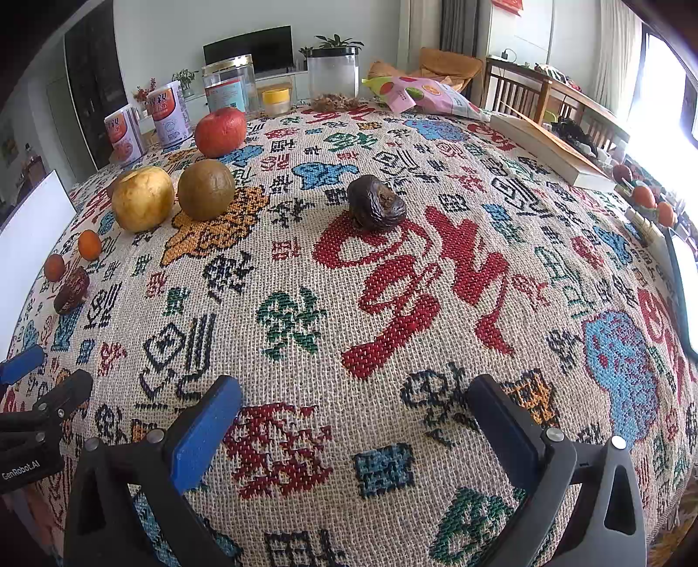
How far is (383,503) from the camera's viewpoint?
0.262 ft

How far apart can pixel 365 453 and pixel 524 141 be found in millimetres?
431

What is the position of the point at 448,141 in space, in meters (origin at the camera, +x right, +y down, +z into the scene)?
(0.115, -0.189, 0.268)

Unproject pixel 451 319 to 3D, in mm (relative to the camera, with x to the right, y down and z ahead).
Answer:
(49, 10, 128)

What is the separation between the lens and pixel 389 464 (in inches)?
3.53

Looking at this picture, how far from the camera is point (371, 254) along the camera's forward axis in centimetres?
15.5

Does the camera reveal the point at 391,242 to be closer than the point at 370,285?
No

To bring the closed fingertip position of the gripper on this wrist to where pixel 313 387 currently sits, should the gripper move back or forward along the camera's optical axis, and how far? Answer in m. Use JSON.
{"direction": "back", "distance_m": 0.020}

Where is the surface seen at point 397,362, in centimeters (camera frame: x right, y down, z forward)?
(2.0, 2.8, 11.5)

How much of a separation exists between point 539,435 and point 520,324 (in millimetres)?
76

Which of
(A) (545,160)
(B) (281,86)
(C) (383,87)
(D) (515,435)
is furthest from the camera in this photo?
(B) (281,86)

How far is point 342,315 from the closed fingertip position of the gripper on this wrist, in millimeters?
30

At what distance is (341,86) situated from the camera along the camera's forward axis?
32.5 centimetres

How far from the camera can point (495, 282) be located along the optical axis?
0.465ft

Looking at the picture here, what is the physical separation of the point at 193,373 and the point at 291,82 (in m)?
2.697

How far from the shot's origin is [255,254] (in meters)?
0.157

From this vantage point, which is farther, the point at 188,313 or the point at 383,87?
the point at 383,87

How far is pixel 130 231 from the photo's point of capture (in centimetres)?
18.5

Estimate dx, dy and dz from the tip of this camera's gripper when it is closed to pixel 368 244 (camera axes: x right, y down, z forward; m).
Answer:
(0.008, -0.070, 0.030)

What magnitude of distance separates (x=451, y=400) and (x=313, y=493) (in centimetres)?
6.8

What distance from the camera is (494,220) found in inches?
7.01

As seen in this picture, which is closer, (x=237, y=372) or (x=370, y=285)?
(x=237, y=372)

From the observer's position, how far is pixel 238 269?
0.494 ft

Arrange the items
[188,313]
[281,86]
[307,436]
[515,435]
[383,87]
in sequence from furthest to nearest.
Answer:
1. [281,86]
2. [383,87]
3. [188,313]
4. [307,436]
5. [515,435]

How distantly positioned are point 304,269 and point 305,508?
0.119 meters

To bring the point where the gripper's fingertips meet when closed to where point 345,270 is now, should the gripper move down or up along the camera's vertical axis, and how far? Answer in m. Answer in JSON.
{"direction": "up", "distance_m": 0.053}

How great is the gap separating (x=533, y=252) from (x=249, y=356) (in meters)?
0.190
